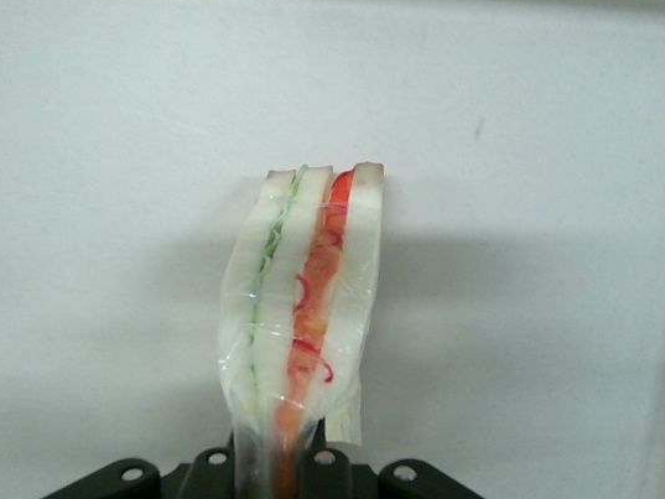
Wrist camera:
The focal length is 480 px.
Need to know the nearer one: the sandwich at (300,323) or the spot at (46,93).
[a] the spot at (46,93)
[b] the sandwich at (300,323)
b
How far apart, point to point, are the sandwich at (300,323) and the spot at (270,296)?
1.3 cm
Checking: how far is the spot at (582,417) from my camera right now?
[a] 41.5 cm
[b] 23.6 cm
b
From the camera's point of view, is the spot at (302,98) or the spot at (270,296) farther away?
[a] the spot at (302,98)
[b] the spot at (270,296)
a
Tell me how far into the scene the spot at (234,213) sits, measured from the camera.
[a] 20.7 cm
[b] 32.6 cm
a
